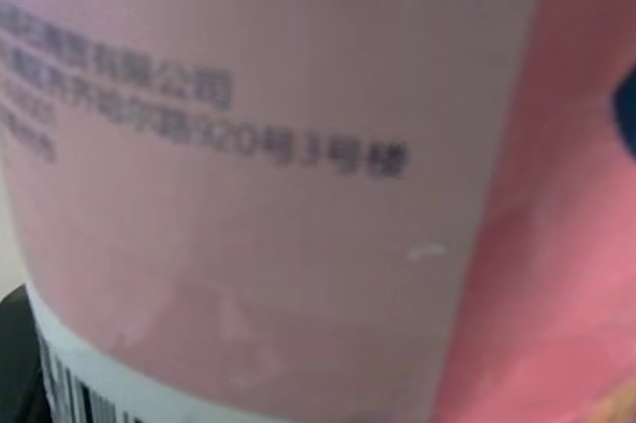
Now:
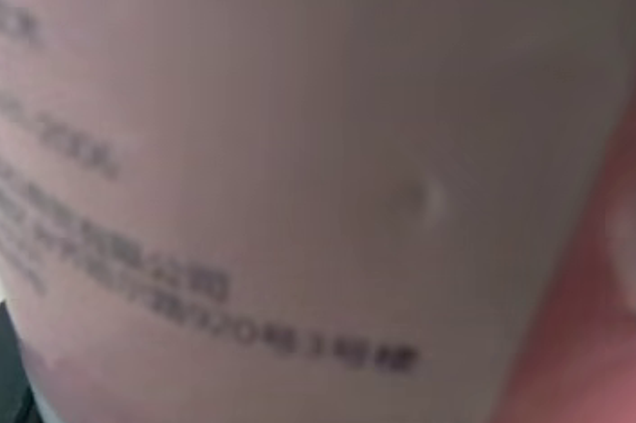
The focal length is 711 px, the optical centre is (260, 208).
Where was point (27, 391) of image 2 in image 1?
on the gripper
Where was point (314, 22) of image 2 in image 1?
out of view
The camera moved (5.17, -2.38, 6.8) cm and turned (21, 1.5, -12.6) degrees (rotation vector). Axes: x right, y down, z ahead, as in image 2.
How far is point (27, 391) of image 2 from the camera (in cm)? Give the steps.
In image 1: it moves with the camera, so can't triangulate
Depth by eye: about 6.7 cm
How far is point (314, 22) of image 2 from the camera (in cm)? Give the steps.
In image 1: out of view, so can't triangulate
Depth by eye: about 3.8 cm
